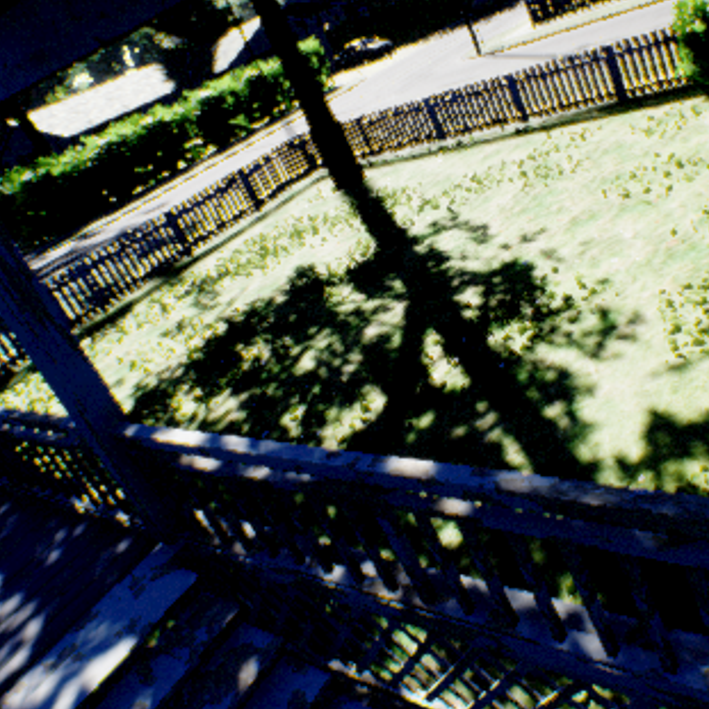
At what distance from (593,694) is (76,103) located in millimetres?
55713

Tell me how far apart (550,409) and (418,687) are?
2.77 metres

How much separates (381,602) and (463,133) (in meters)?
15.1

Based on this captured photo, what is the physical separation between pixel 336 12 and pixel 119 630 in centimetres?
6692

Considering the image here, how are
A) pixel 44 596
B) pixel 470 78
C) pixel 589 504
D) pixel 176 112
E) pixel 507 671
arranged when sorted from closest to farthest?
1. pixel 589 504
2. pixel 507 671
3. pixel 44 596
4. pixel 470 78
5. pixel 176 112

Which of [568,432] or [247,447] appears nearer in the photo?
[247,447]

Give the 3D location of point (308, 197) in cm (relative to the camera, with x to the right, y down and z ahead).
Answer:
(-116, -426, 1932)

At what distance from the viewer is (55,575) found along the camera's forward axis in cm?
632

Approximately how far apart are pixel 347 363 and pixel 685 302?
14.1ft

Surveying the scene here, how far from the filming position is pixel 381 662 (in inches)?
196

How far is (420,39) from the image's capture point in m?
50.0

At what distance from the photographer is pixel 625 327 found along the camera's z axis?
7366 mm

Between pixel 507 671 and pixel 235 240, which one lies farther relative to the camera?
pixel 235 240

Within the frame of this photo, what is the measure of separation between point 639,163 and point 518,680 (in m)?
9.24

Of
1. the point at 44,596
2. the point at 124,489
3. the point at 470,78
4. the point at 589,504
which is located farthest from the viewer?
the point at 470,78

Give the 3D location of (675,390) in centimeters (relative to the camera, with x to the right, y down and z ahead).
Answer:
(282, 31, 619)

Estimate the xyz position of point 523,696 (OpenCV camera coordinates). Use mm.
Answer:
(1046, 2017, 4644)

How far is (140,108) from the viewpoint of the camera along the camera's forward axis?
167 ft

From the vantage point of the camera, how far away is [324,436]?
328 inches

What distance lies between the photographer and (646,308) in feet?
24.5

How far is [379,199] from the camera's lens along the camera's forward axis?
622 inches

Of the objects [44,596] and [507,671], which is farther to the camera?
[44,596]

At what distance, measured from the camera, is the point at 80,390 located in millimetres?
5213
